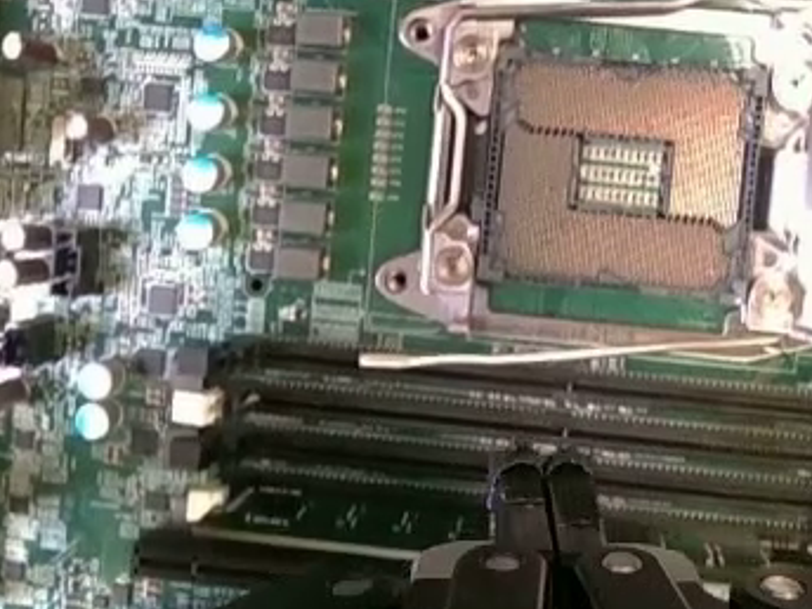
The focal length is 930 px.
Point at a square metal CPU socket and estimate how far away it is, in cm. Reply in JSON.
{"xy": [614, 164], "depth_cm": 20.6}
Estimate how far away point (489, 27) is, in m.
0.21
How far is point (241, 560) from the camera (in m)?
0.21
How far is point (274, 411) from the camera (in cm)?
20.8
